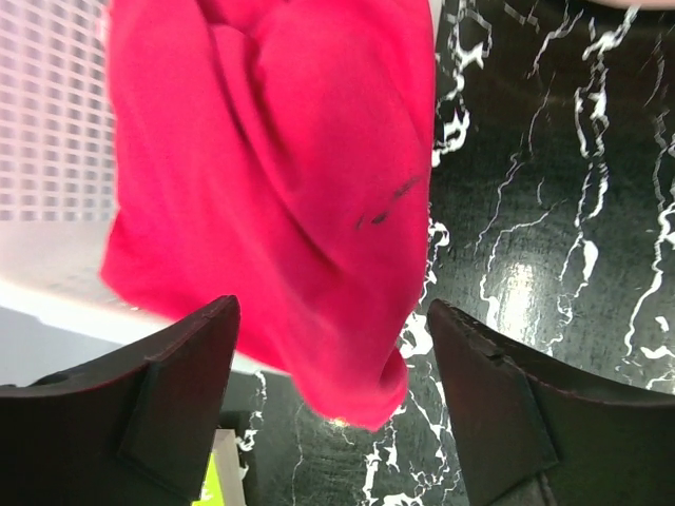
<question>What distance is there between pixel (x=507, y=324) and pixel (x=515, y=88) in mm? Leave out the unit.</question>
<answer>163</answer>
<question>Is pixel (x=289, y=456) at a shallower depth than pixel (x=515, y=88)? (Y/N)</question>
<answer>N</answer>
<question>What is the distance between pixel (x=289, y=456) and pixel (x=522, y=86), measured point to point in mm? Leave out the unit.</question>
<answer>332</answer>
